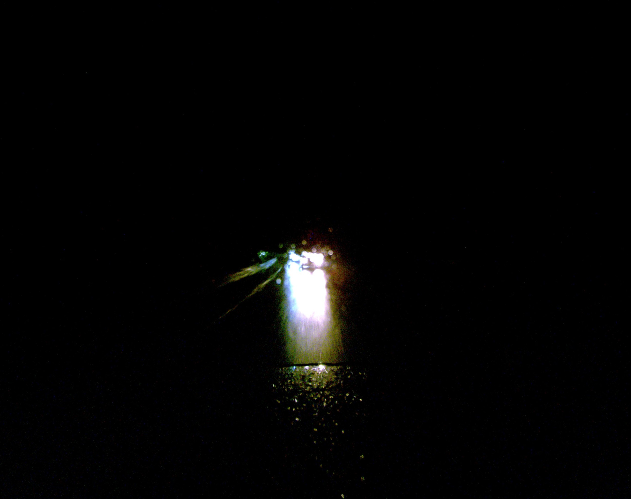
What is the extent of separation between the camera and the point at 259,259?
26.8 m

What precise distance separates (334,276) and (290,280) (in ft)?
8.88

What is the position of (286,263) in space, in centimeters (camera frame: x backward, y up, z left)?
(-2693, -144, 368)

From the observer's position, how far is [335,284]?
10562mm

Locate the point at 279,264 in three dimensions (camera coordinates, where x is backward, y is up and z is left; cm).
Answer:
(-2586, -142, 439)

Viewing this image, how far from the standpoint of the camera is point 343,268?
59.5 feet

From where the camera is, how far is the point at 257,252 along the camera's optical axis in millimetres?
27262

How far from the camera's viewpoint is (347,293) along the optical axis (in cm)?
834

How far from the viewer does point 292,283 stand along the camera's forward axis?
1097 cm

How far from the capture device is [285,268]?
2056cm

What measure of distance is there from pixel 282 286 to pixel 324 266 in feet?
35.6

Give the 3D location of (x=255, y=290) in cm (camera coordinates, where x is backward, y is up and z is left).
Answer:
(-929, -161, 256)

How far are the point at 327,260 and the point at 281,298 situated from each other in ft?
71.9

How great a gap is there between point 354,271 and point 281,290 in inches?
319

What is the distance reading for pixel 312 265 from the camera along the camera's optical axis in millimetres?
19063

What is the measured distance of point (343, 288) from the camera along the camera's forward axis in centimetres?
943
